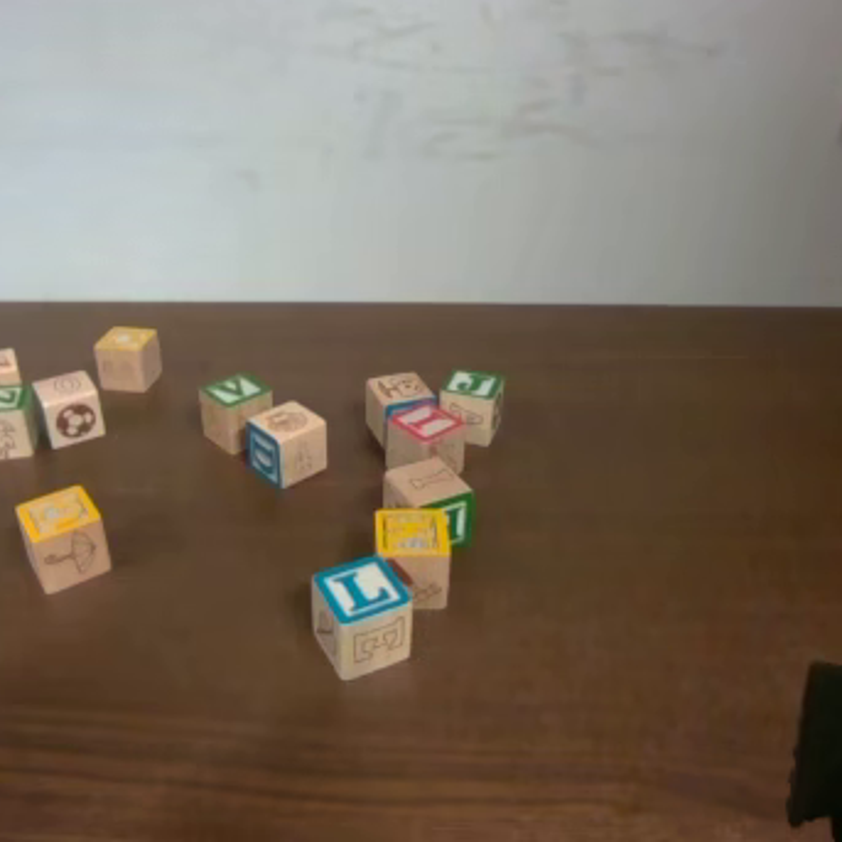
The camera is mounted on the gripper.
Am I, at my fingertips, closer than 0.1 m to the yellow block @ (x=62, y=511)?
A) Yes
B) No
B
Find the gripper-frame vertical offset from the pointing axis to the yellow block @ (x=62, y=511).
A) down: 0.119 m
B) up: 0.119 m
A
